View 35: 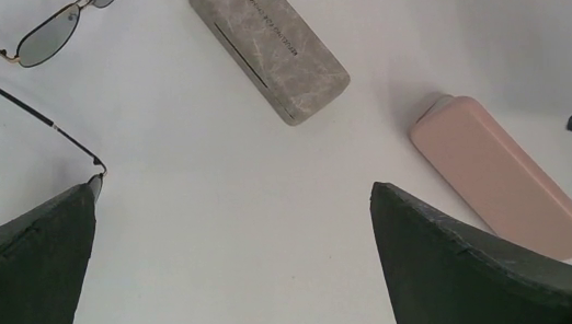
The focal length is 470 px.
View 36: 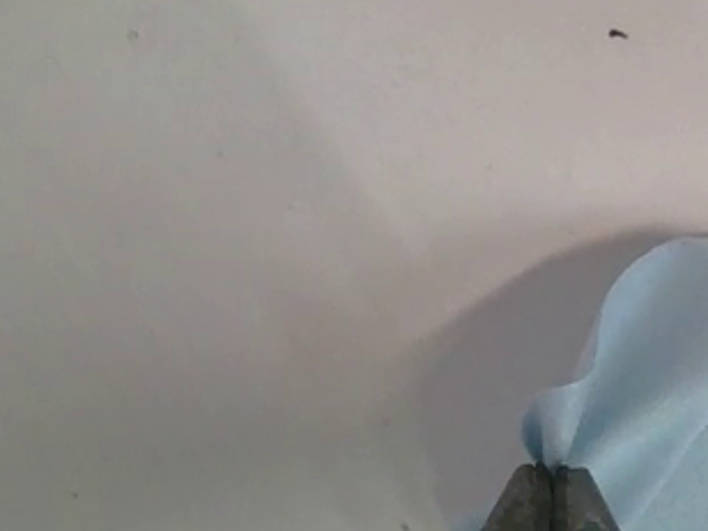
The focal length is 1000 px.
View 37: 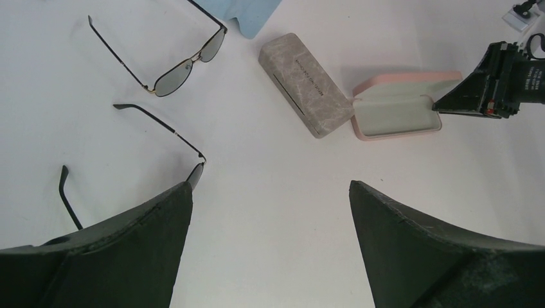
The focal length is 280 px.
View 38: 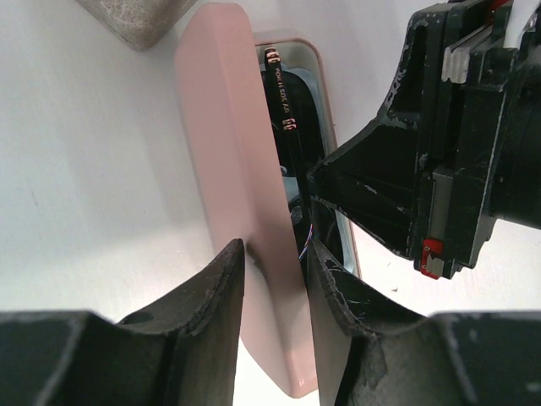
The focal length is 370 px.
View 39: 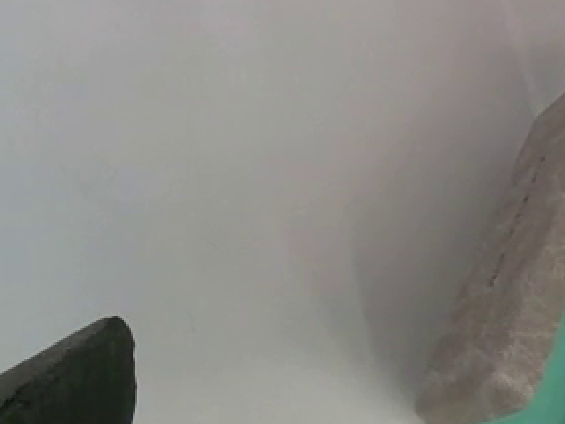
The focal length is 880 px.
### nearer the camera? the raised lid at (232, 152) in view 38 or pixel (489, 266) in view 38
The raised lid at (232, 152) in view 38

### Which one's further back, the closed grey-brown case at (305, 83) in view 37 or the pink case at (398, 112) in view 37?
The pink case

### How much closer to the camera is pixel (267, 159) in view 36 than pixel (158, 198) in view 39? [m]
0.183m

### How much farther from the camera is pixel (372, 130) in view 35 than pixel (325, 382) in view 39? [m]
0.109m

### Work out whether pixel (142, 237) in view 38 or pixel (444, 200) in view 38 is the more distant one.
Pixel (142, 237) in view 38

